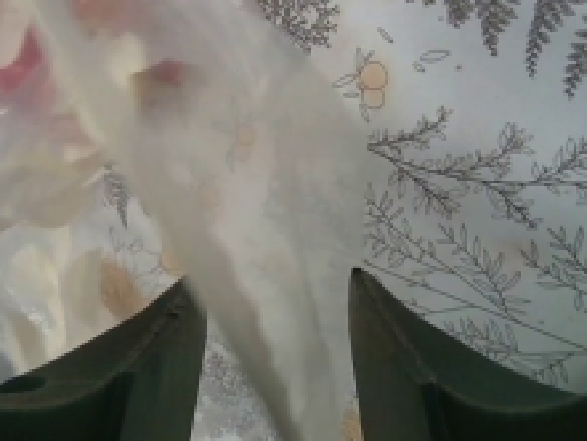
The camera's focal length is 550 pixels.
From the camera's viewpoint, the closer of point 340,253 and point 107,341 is point 107,341.
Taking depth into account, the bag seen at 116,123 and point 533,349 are 19.8 centimeters apart.
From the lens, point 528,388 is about 7.4 centimeters away.
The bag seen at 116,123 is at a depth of 25.1 centimeters.
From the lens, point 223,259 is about 25.2 centimeters away.
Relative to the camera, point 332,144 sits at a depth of 20.7 centimeters.
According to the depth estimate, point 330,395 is 24.8 centimeters from the camera.
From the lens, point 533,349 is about 19.5 centimeters away.
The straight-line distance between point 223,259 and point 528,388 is 18.9 centimeters.
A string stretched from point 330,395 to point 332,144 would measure 11.5 centimeters.
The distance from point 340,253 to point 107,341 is 13.6 centimeters.
